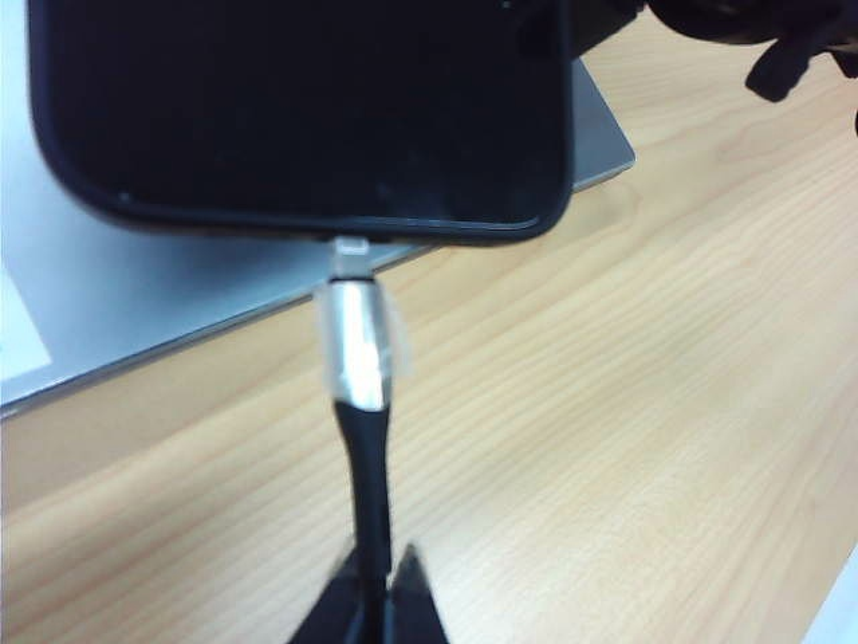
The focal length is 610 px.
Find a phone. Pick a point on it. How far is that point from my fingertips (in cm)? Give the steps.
Where the fingertips would meet: at (380, 567), depth ≈ 9.5 cm
Phone: at (302, 116), depth ≈ 8.5 cm
Ahead = object depth − fingertip depth = 8.5 − 9.5 = -1.0 cm
Right of the fingertips ≈ -1.0 cm
Down from the fingertips ≈ -6.7 cm
Distance = √(ahead² + right² + down²) = √((-1.0)² + (-1.0)² + (-6.7)²) = 6.8 cm
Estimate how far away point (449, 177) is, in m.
0.095
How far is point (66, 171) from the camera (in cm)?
7.2
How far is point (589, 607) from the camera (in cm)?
19.4
